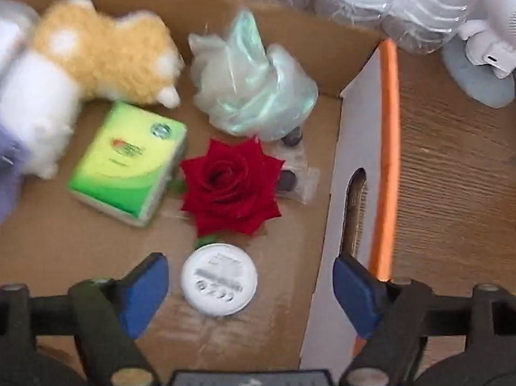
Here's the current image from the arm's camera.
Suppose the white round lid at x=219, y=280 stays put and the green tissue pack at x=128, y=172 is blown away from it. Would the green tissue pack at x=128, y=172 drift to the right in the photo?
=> no
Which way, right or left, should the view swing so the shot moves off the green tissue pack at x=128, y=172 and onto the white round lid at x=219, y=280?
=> right
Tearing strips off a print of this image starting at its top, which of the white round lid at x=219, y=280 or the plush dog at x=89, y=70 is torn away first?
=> the plush dog
